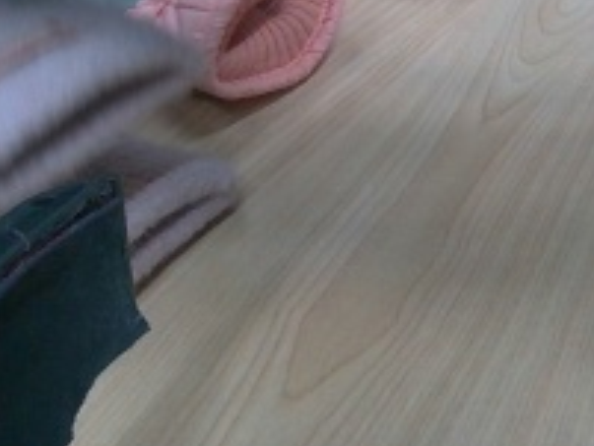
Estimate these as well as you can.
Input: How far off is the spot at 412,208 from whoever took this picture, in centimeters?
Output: 20.0cm
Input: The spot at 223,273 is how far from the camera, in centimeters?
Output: 19.1cm
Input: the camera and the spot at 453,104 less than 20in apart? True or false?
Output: true
